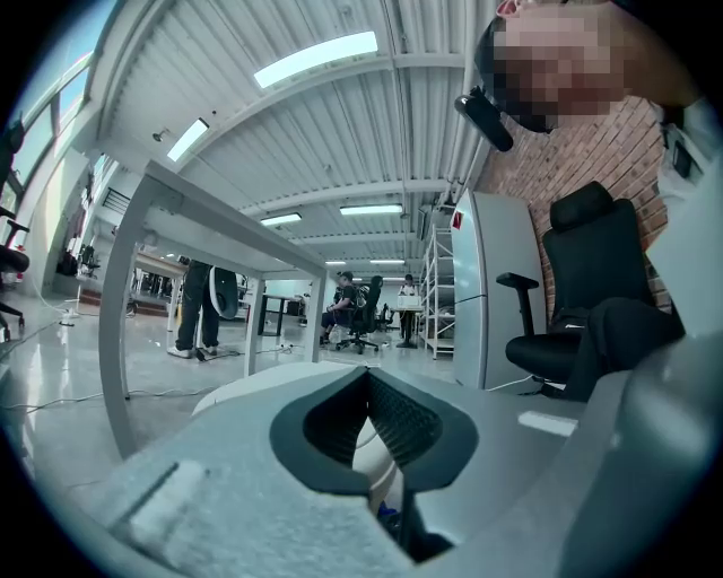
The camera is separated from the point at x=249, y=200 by 335.5 centimeters.
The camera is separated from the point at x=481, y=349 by 87.1 centimeters.
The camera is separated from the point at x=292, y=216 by 343.3 centimeters.
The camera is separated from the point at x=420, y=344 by 329.4 centimeters.
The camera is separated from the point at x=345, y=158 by 235.8 centimeters.
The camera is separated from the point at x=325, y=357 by 187.2 centimeters.
